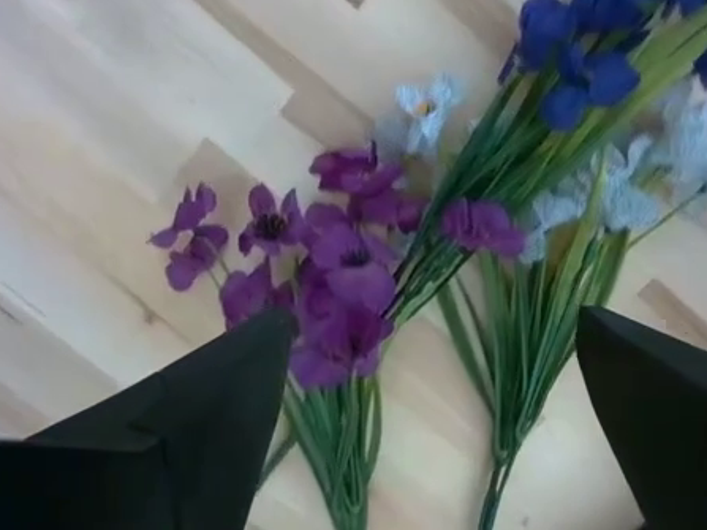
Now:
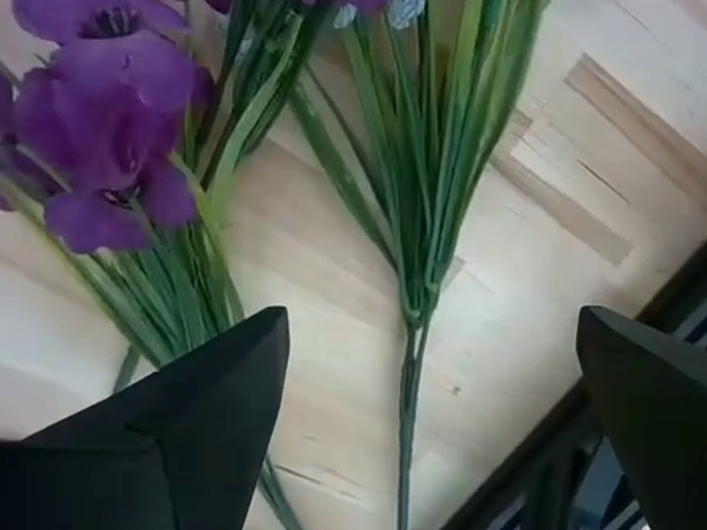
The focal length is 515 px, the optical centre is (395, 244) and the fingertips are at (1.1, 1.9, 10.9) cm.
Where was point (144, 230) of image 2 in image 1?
[343, 374]
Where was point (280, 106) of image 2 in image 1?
[432, 295]
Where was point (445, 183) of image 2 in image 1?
[541, 363]
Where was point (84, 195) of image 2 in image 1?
[313, 351]
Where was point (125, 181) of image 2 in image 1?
[353, 357]
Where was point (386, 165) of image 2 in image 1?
[498, 340]
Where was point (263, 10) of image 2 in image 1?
[434, 242]
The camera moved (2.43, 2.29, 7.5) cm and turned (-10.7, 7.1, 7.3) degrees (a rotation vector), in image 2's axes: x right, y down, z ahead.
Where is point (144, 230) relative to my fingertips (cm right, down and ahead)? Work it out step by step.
Match in image 1: (343, 374)
Lens distortion: small
With the camera's turn undone = (343, 374) rotated by (10.7, -7.1, -7.3) degrees = (291, 286)
Shift in x = 291 - 144 = 147 px
Pixels from centre = 291 - 395 = -104 px
Depth = (focal length × move right - pixels from centre × move ahead) / shift = (515 × 2.43 - (-104) × 7.5) / 147 = (1251.45 - (-780)) / 147 = 2031.45 / 147 = 13.8 cm
Right of the camera = (x - centre x) × depth / focal length = (144 - 395) × 13.8 / 515 = -6.7 cm
Down from the camera = (y - centre y) × depth / focal length = (230 - 244) × 13.8 / 515 = -0.4 cm
Offset = (right, down, depth) - fingertips = (-6.7, -0.4, 13.8) - (1.1, 1.9, 10.9) = (-7.8, -2.3, 2.9) cm
Between the fingers? no
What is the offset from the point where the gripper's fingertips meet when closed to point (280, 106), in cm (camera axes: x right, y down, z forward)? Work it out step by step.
Match in image 1: (432, 295)
Lens distortion: small
With the camera's turn undone = (432, 295) rotated by (10.7, -7.1, -7.3) degrees = (368, 198)
Shift in y = 198 - 106 = 92 px
Pixels from centre = 198 - 244 = -46 px
Depth = (focal length × move down - pixels from centre × move ahead) / shift = (515 × 2.29 - (-46) × 7.5) / 92 = (1179.35 - (-345)) / 92 = 1524.35 / 92 = 16.6 cm
Right of the camera = (x - centre x) × depth / focal length = (280 - 395) × 16.6 / 515 = -3.7 cm
Down from the camera = (y - centre y) × depth / focal length = (106 - 244) × 16.6 / 515 = -4.4 cm
Offset = (right, down, depth) - fingertips = (-3.7, -4.4, 16.6) - (1.1, 1.9, 10.9) = (-4.8, -6.3, 5.7) cm
Between the fingers? no
